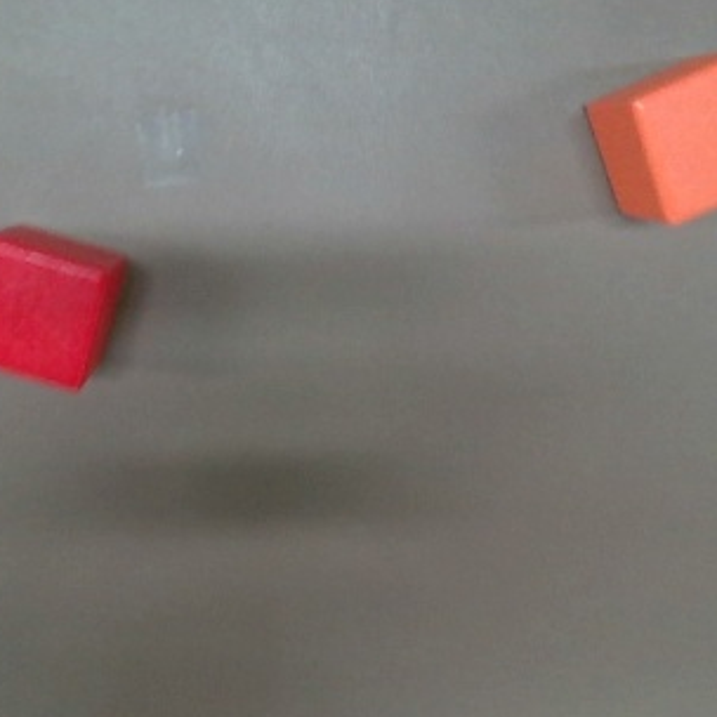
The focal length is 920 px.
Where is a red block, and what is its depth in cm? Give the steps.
Location: (43, 291)
Endpoints: (21, 373), (58, 236)
Apparent span = sqrt((58 - 21)**2 + (373 - 236)**2) = 142 px
True span ~ 5.6 cm
Distance = focal length * true span / apparent span = 920 * 5.6 / 142 = 36.3 cm
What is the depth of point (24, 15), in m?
0.361
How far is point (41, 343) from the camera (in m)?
0.352
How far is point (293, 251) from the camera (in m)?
0.390
